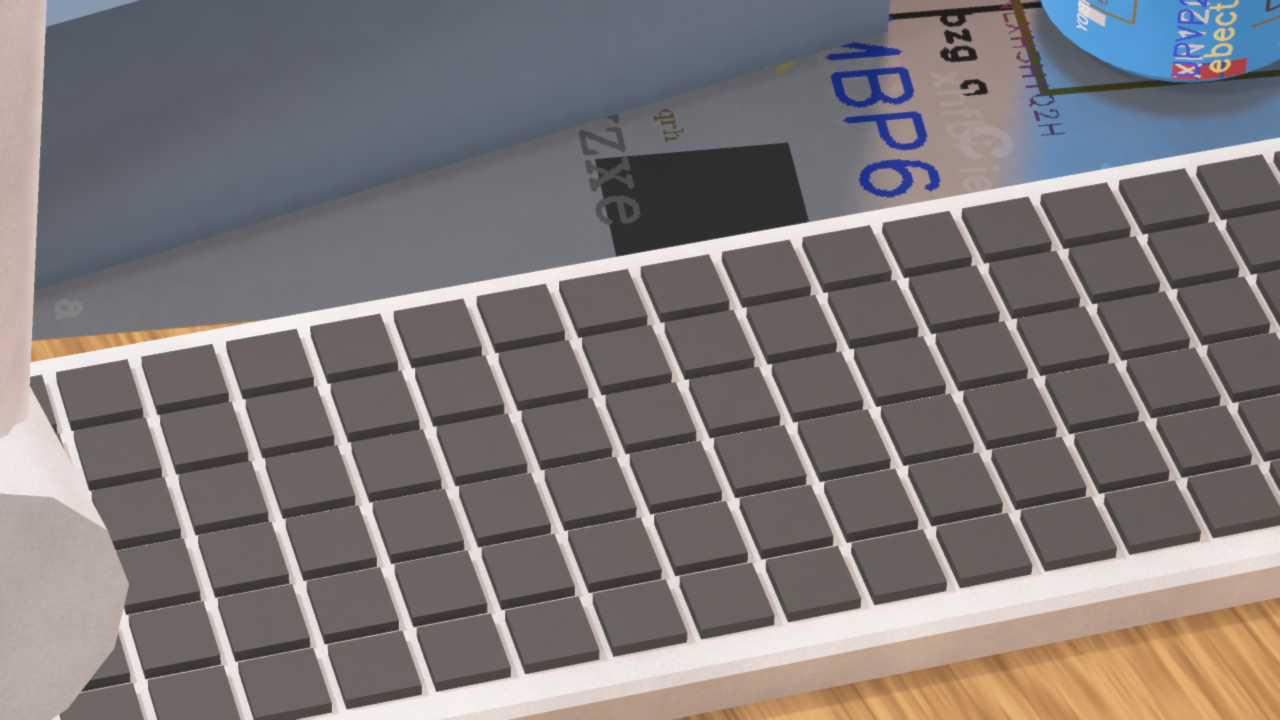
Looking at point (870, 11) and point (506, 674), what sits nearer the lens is point (506, 674).
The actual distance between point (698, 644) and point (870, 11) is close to 22 centimetres.
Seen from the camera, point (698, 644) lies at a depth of 106 centimetres.
